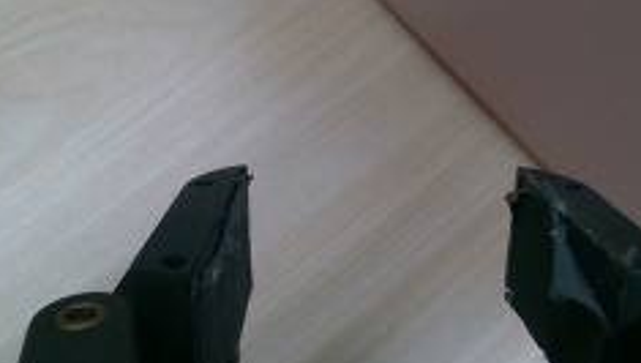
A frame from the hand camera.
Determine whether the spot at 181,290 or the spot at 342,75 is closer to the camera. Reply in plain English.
The nearer one is the spot at 181,290.
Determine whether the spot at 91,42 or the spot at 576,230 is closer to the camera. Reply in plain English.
The nearer one is the spot at 576,230.
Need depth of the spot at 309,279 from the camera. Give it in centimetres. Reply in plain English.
Estimated at 16.0 cm.
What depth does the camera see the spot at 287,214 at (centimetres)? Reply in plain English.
Close to 16.6 cm.
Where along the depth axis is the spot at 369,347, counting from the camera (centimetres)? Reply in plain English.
About 15.5 cm from the camera.
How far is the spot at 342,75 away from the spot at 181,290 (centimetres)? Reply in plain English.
My estimate is 12.5 cm.
